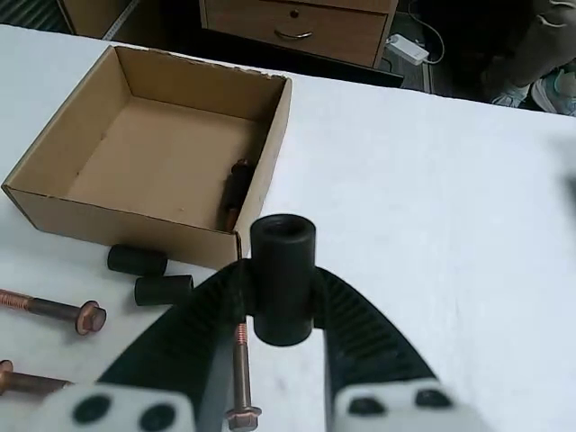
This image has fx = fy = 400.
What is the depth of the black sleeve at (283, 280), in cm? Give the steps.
True size: about 1.7 cm
Endpoints: (255, 280), (311, 280)
Size in pixels = 311 - 255 = 56 px
Depth = focal length * true size / size in pixels = 400 * 1.7 / 56 = 12.1 cm
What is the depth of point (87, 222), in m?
0.262
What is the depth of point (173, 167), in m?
0.327
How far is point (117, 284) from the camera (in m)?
0.270
